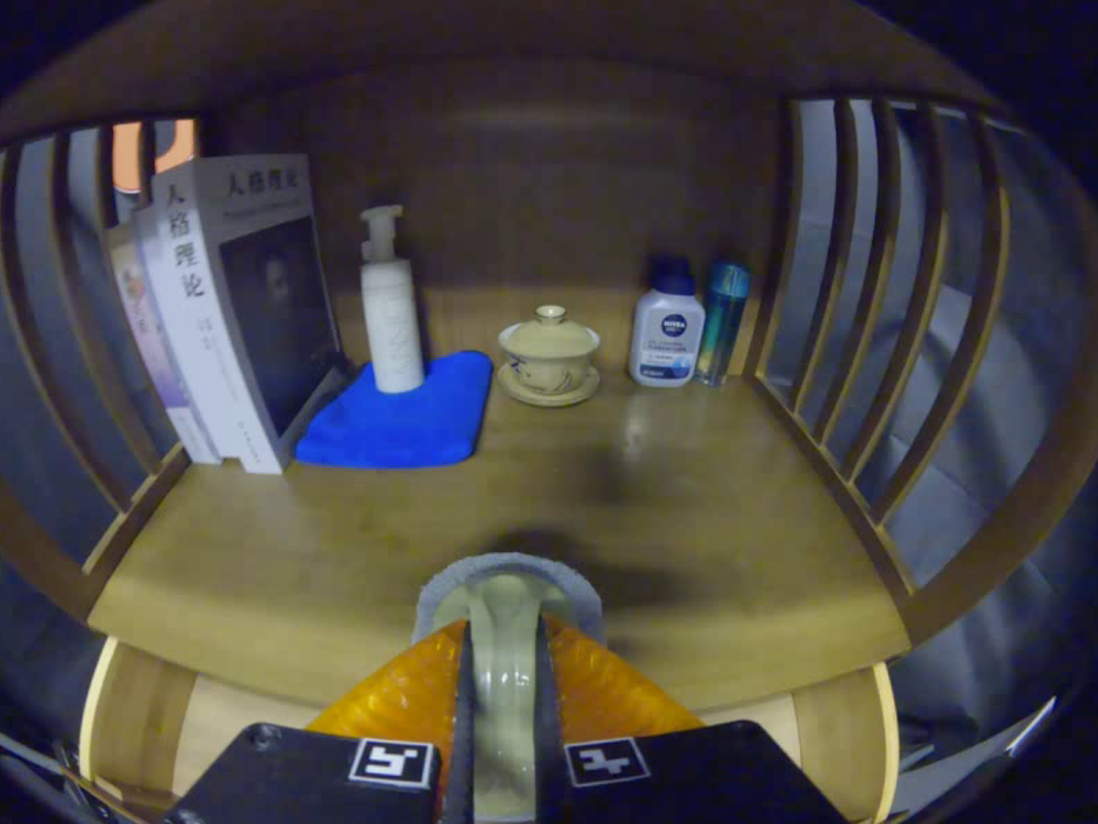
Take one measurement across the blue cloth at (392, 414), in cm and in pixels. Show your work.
True span ~ 13.4 cm
Endpoints: (308, 424), (484, 404)
Span in the image = sqrt((484 - 308)**2 + (424 - 404)**2) = 177 px
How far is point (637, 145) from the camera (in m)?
0.263
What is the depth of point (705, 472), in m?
0.283
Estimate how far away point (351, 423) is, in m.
0.310
